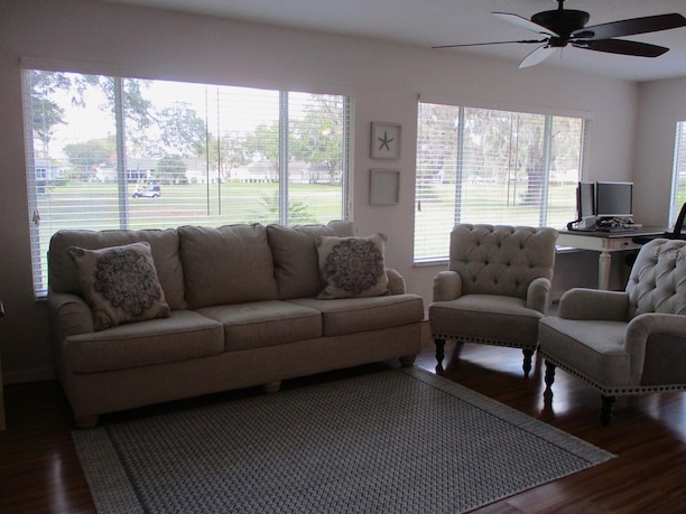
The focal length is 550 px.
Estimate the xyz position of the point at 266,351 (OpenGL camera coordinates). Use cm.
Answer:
(-44, -54, -316)

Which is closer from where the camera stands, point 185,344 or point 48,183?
point 185,344

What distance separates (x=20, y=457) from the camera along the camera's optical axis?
2517 millimetres

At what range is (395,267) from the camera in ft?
15.9

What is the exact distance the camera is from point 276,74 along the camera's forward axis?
4.10m

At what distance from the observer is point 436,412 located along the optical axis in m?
3.03

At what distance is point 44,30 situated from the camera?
10.9 ft

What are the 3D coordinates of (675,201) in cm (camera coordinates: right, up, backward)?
(367, 62, -611)

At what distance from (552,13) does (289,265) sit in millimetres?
2190

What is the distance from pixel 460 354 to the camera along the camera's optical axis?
13.3 ft

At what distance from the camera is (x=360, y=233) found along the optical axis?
4650 mm

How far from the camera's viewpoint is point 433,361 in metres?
3.90

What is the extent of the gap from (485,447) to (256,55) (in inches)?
120

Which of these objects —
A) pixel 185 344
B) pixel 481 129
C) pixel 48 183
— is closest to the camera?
pixel 185 344

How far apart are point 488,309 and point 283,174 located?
1858mm

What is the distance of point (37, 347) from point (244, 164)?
1.87m

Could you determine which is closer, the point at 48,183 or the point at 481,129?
the point at 48,183

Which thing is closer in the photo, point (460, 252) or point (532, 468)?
point (532, 468)

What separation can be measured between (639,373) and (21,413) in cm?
329

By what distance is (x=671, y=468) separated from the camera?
250 cm

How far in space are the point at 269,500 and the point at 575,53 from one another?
4513 mm

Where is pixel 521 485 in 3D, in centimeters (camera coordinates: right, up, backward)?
(75, -96, -233)

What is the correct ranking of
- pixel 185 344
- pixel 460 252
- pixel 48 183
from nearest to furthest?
pixel 185 344
pixel 48 183
pixel 460 252
